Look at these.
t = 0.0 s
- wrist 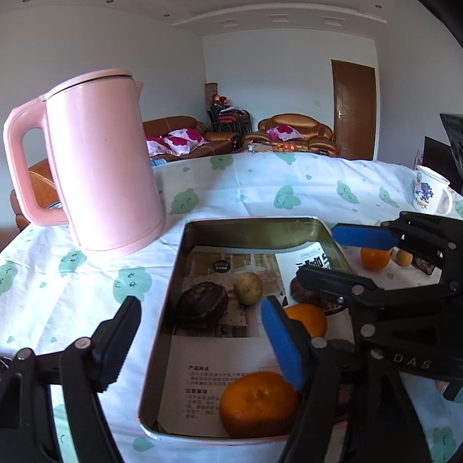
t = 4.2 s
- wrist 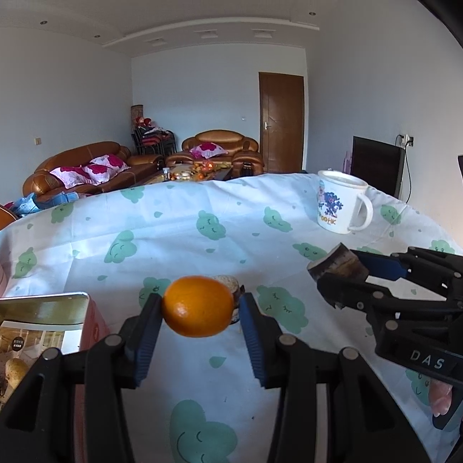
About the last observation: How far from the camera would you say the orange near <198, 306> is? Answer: 104 millimeters
